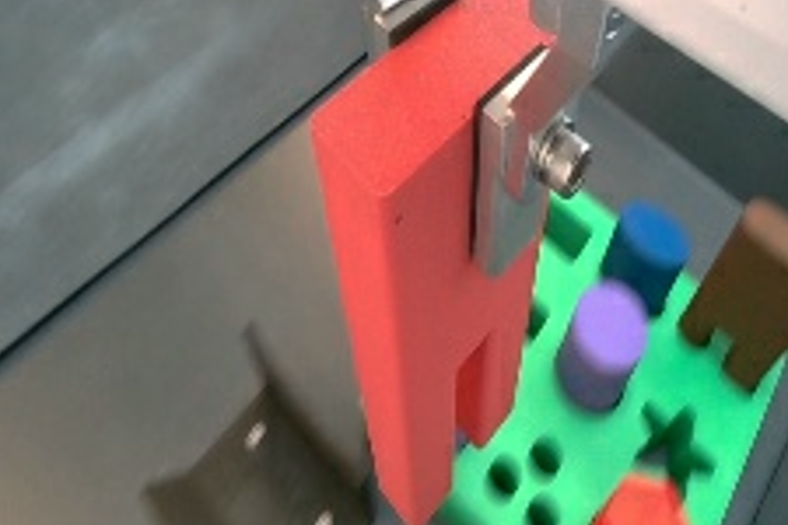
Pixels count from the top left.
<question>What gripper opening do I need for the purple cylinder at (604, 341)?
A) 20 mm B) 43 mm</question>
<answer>B</answer>
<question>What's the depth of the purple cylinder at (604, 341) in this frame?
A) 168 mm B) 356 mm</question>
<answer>B</answer>
